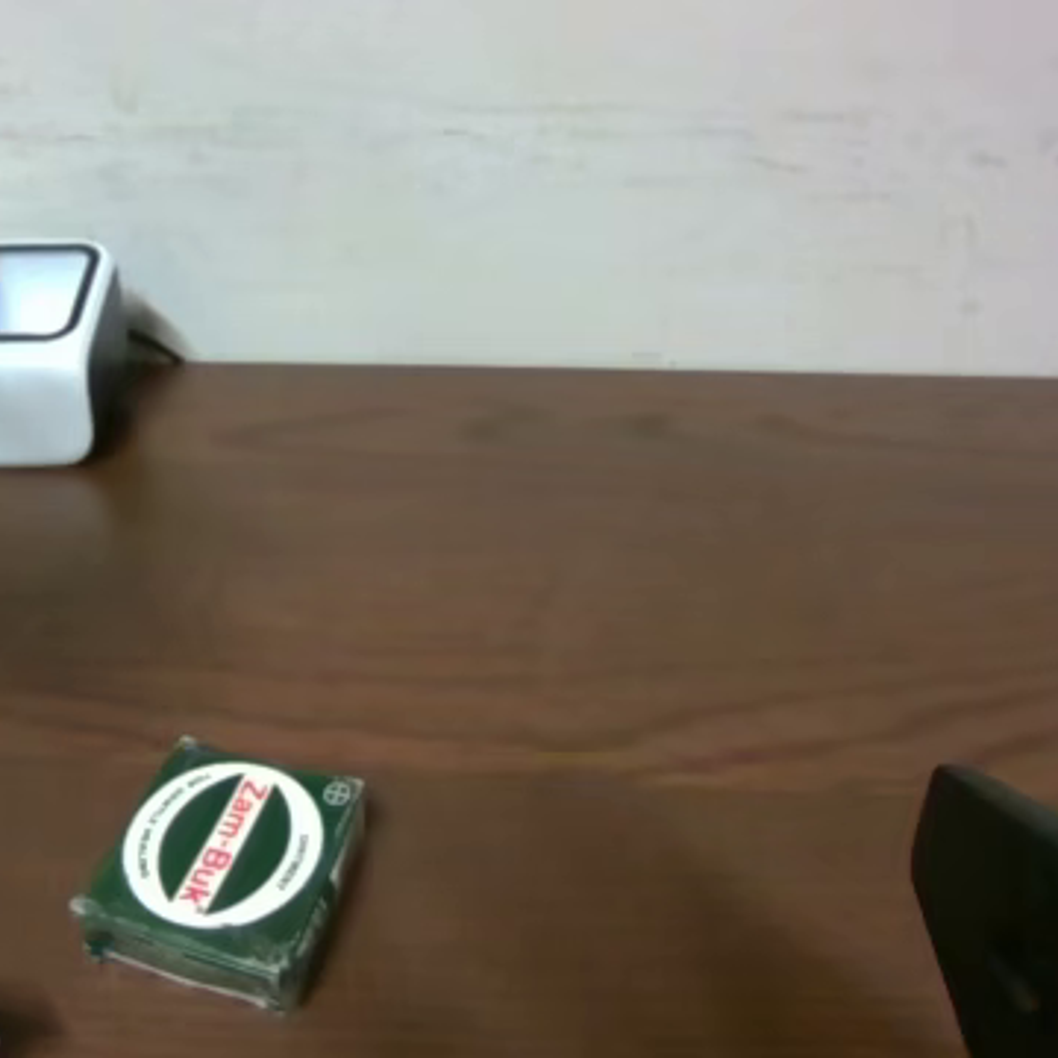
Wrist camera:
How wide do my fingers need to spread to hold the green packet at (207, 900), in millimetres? 63 millimetres.
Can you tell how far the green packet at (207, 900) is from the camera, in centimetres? 25.1 centimetres.
